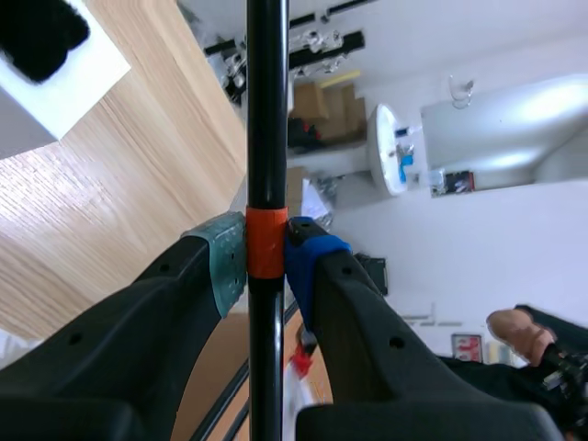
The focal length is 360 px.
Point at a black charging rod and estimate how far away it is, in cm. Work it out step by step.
Pixel: (265, 110)
Edge pixels: (245, 220), (286, 220)
Span in pixels = 286 − 245 = 41 px
Real span ≈ 1.2 cm
Distance from the camera = focal length × real span / span in pixels = 360 × 1.2 / 41 = 10.5 cm
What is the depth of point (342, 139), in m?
2.31
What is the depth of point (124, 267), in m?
0.39
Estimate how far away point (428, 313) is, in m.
2.18
